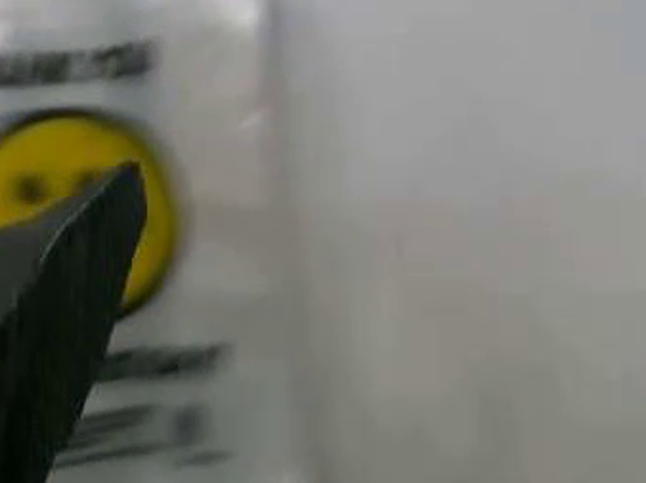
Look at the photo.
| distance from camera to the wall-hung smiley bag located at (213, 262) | 16.7 inches |
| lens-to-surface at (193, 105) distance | 15.9 inches |
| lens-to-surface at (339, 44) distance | 15.3 inches |
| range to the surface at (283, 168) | 16.0 inches |
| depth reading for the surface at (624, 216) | 14.0 inches |
